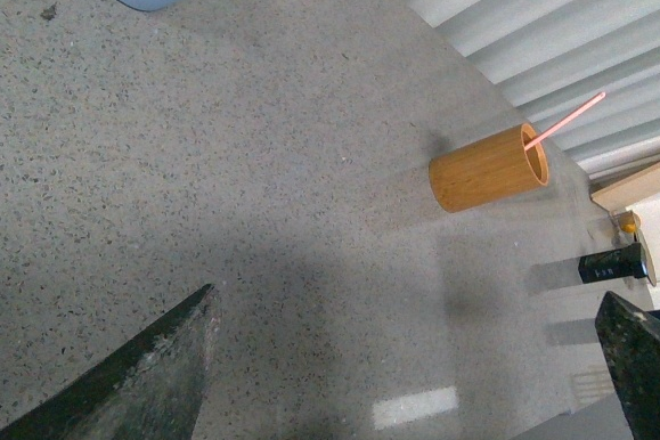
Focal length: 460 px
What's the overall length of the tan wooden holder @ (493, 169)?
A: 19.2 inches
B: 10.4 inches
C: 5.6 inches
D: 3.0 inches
C: 5.6 inches
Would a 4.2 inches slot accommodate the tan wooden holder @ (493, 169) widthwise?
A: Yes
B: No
A: Yes
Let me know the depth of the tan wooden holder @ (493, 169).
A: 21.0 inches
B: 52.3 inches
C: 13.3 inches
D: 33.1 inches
A: 21.0 inches
